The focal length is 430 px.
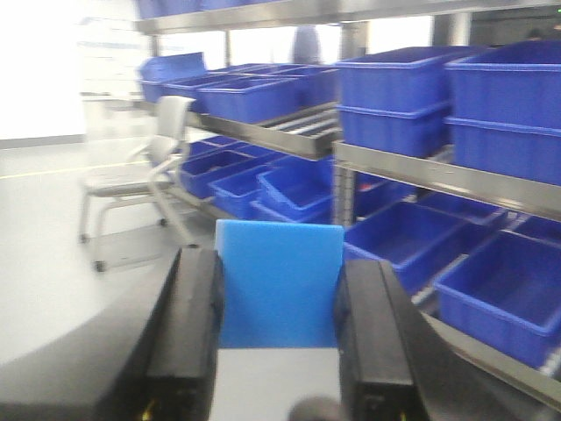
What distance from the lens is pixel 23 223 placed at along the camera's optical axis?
3.52 meters

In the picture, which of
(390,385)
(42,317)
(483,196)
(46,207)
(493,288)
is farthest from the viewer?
(46,207)

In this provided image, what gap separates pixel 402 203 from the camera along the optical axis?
1.94 metres

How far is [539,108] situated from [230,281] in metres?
1.16

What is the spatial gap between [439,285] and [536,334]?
0.994ft

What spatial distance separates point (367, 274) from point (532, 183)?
116.9 cm

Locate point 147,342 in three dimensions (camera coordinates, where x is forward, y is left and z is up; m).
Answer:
(0.078, 0.022, -0.027)

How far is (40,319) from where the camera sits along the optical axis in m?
2.29

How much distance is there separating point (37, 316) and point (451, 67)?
7.543ft

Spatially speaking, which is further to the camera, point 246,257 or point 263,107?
point 263,107

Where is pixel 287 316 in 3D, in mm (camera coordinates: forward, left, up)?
(113, -5, -33)

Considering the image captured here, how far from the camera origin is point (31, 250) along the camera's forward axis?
9.930ft

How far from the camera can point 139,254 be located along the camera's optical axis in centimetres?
292.9

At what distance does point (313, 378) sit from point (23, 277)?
190.1cm

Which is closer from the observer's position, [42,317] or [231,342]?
[231,342]

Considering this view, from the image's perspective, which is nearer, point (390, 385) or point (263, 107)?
point (390, 385)

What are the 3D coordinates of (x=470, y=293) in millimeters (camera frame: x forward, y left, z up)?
(1557, -714, -365)

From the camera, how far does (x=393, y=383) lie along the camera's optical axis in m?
0.07

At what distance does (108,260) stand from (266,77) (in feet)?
5.17

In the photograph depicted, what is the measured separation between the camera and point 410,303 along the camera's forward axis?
9.4 cm

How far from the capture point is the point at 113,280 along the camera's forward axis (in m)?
2.65

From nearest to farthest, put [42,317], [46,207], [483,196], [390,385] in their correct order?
[390,385], [483,196], [42,317], [46,207]

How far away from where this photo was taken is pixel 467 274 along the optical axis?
155.7 centimetres
